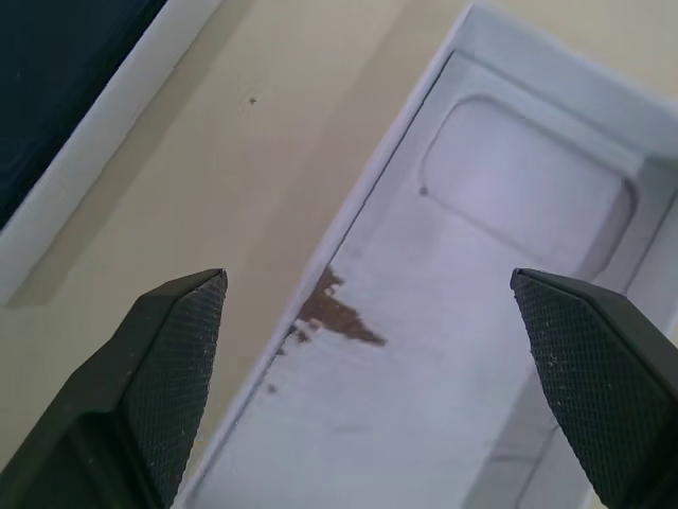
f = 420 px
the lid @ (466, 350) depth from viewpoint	16.2cm
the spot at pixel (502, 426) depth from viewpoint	15.7cm
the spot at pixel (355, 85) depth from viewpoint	17.7cm
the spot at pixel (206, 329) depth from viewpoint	9.0cm
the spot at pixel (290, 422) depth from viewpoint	15.6cm
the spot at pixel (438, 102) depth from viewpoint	17.5cm
